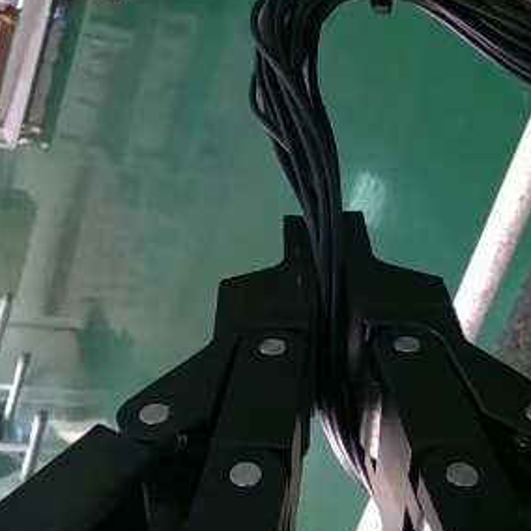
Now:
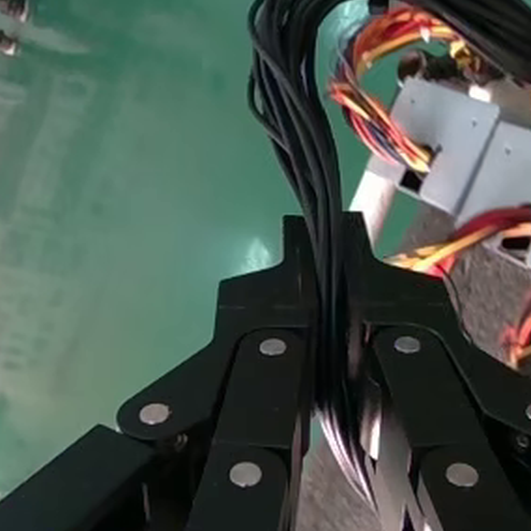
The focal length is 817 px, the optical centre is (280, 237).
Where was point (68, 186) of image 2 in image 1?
[180, 127]
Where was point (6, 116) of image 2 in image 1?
[115, 61]
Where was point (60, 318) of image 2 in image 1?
[179, 257]
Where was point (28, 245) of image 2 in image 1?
[144, 187]
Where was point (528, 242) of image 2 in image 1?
out of view
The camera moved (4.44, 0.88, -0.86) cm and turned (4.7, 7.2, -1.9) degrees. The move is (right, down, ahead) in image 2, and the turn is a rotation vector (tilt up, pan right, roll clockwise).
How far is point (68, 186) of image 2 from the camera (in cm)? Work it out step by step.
Same point in image 1: (180, 127)
Lens distortion: small
Without the rotation = (180, 127) rotated by (-4.7, -7.2, 1.9) degrees = (77, 188)
Shift in x = 77 - 68 = 9 px, too small to triangulate
Depth ≈ 339.3 cm
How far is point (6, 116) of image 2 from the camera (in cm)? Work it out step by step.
Same point in image 1: (115, 61)
Lens distortion: small
Without the rotation = (115, 61) rotated by (-4.7, -7.2, 1.9) degrees = (13, 118)
Shift in x = 13 - 6 = 7 px, too small to triangulate
Depth ≈ 405.2 cm
